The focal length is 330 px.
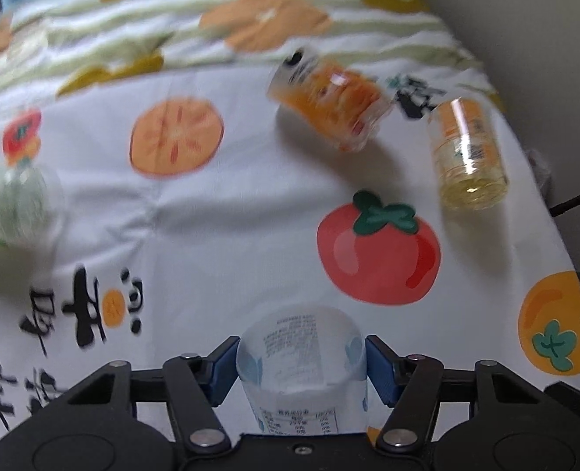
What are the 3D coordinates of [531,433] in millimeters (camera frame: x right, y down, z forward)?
(53, 42, 46)

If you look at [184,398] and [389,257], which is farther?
[389,257]

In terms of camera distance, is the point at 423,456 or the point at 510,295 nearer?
the point at 423,456

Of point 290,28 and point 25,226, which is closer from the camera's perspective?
point 25,226

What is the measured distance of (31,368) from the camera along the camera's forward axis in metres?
0.17

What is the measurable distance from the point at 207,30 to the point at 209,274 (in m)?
0.61

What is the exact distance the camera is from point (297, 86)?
227 mm

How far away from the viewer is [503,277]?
0.23 metres

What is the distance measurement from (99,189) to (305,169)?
0.548 ft

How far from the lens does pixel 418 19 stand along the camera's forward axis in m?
0.63

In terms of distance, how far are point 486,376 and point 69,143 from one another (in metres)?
0.34

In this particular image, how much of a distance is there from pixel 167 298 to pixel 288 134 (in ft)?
0.52

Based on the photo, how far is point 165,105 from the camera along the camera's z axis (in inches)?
10.52

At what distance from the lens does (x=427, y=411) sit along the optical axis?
0.06 meters

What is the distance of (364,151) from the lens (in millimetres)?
263

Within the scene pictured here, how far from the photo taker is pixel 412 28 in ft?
1.99

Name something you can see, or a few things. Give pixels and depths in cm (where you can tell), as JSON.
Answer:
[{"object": "fruit-print cloth", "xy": [232, 227], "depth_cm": 22.8}, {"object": "clear blue-labelled cup", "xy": [300, 367]}]

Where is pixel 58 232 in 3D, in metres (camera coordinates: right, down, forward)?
(-0.185, -0.007, 0.215)
